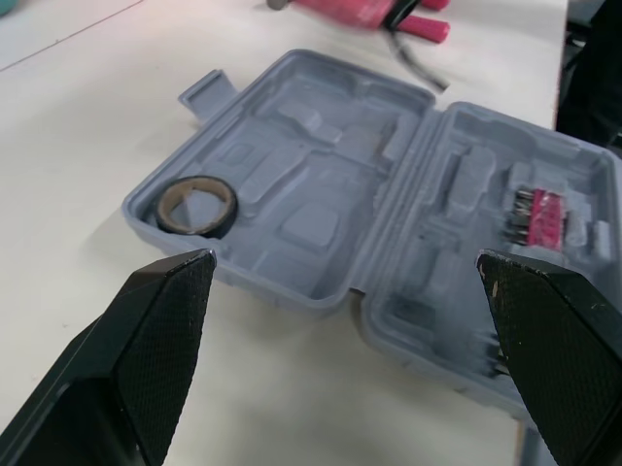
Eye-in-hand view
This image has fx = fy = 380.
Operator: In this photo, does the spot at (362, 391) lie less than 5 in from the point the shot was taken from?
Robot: No.
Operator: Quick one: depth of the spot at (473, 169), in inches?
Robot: Approximately 9.4 in.
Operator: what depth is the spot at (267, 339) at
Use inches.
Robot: Roughly 6.8 in from the viewpoint.
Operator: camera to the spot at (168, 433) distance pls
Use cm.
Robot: Somewhere near 6.9 cm.
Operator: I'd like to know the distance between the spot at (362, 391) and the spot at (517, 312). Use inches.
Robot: The distance is about 3.8 in.
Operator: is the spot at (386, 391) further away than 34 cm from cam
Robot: No.
